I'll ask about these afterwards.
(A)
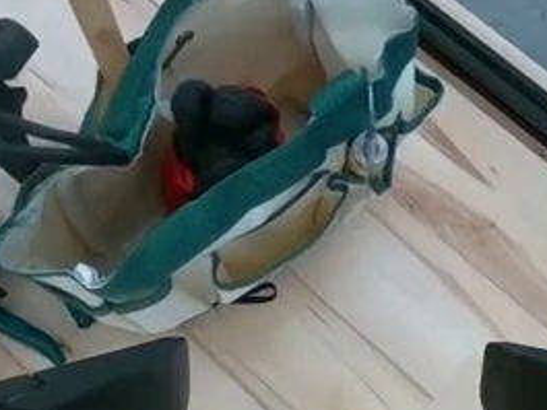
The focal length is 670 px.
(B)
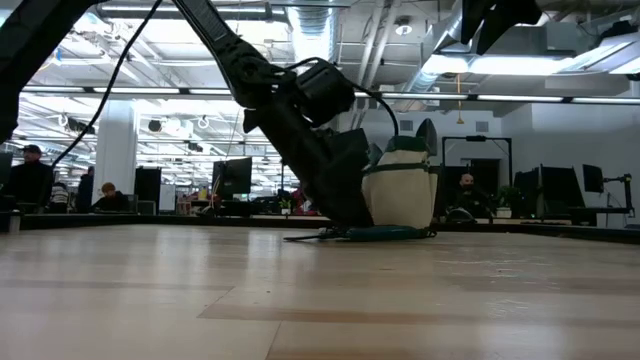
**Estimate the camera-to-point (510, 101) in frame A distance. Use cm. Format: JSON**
{"result_cm": 43.7}

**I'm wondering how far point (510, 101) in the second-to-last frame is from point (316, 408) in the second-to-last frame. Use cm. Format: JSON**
{"result_cm": 23.0}

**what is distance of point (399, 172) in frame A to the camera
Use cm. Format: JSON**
{"result_cm": 42.8}

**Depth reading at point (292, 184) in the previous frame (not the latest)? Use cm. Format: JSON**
{"result_cm": 26.6}

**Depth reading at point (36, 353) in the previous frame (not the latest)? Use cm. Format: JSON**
{"result_cm": 38.6}

